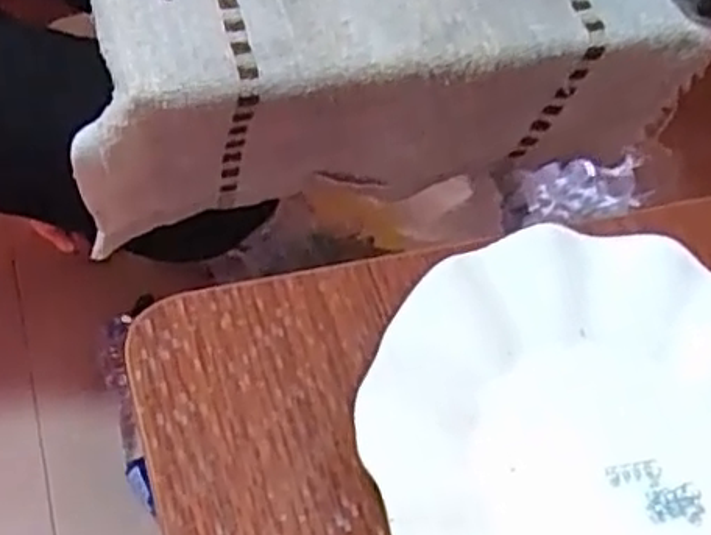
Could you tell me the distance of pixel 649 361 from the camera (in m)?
0.382

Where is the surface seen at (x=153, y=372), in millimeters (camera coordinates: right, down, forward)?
(-79, 41, 345)

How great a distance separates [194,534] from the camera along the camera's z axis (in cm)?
31.3

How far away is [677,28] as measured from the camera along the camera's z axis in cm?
54.2

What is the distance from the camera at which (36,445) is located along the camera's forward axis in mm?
822

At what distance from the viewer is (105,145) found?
453 mm

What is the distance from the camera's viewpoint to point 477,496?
336mm

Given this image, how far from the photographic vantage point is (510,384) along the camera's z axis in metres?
0.366

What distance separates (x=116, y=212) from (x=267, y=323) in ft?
0.598

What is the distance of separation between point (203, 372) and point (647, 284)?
180 millimetres

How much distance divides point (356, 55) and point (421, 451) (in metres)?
0.235

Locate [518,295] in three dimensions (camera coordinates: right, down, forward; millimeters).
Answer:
(62, 11, 377)

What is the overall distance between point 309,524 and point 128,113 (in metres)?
0.231

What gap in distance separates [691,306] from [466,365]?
95mm

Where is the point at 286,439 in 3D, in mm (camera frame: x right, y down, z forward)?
(-27, 64, 343)

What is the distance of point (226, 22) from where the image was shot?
48.0 centimetres

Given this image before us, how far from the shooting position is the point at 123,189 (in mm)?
491
